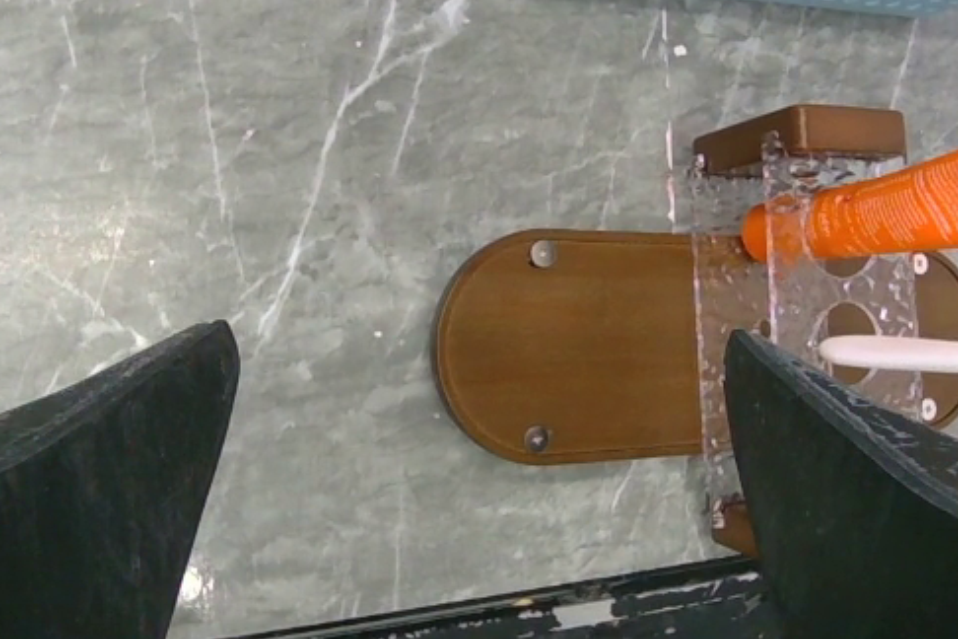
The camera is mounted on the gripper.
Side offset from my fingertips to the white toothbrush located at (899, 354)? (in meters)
right: 0.157

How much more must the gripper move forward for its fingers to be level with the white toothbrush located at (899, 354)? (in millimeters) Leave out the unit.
97

